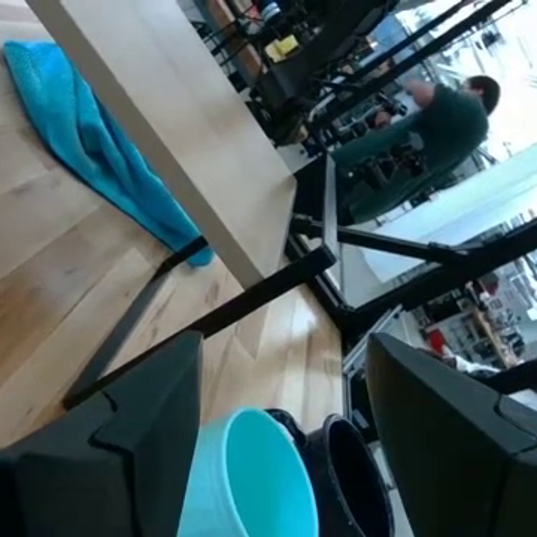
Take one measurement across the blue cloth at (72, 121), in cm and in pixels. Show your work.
True size ≈ 22.2 cm
Edges: (12, 42), (168, 247)
Size in pixels = sqrt((168 - 12)^2 + (247 - 42)^2) = 258 px
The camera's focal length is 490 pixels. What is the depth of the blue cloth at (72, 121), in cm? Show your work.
Depth = focal length * true size / size in pixels = 490 * 22.2 / 258 = 42.2 cm
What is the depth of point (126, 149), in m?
0.46
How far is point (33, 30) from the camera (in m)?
0.47
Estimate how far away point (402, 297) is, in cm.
82.1
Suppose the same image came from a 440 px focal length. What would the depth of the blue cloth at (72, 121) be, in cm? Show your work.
Depth = focal length * true size / size in pixels = 440 * 22.2 / 258 = 37.9 cm
